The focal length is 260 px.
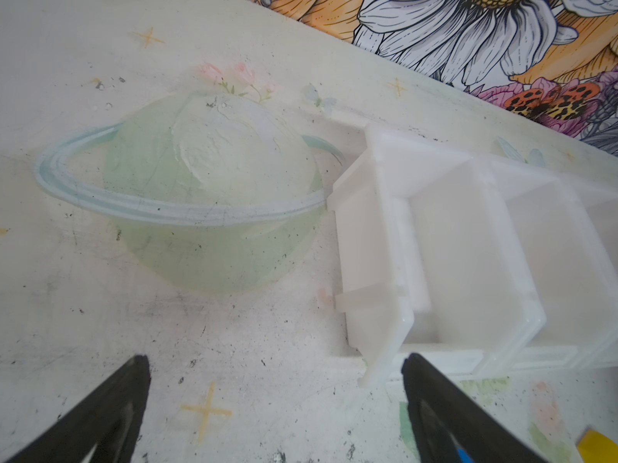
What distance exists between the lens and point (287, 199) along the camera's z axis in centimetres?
24.5

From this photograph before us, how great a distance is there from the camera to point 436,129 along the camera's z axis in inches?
15.27

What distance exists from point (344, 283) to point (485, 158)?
17.0 cm

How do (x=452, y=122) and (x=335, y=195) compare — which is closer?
(x=335, y=195)

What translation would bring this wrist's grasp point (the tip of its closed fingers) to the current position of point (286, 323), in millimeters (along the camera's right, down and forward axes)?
(-8, 20, 110)

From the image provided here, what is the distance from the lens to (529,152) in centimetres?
47.2

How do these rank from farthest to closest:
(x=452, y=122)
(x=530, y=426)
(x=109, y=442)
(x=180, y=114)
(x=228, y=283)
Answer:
(x=452, y=122) → (x=530, y=426) → (x=180, y=114) → (x=228, y=283) → (x=109, y=442)

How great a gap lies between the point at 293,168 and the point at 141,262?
15.7 cm

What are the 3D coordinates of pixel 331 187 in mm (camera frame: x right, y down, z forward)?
(21, -43, 273)

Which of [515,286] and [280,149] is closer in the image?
[515,286]

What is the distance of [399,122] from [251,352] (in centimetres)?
32.1

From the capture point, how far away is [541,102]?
0.52 m

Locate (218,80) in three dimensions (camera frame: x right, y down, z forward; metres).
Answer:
(-0.095, -0.148, 0.259)

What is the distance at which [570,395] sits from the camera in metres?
0.31

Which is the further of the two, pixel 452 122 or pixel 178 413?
pixel 452 122

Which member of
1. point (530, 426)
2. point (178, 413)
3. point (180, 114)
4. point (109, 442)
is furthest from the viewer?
point (530, 426)

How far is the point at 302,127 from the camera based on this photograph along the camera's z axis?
284 mm

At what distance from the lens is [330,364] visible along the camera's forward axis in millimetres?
211

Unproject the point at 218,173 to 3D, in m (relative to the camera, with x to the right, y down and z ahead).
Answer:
(-0.081, -0.048, 0.223)

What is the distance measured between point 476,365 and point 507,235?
0.329ft

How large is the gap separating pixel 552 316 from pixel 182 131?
400 mm

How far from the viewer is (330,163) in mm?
283

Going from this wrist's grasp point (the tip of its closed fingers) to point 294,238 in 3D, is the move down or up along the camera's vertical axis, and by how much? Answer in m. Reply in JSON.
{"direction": "up", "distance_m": 0.042}

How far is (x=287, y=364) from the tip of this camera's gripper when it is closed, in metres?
0.11

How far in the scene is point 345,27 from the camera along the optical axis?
386 mm

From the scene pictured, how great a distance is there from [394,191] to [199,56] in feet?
0.81

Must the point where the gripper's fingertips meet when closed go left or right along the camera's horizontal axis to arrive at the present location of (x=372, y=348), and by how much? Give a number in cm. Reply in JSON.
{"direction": "right", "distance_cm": 5.4}
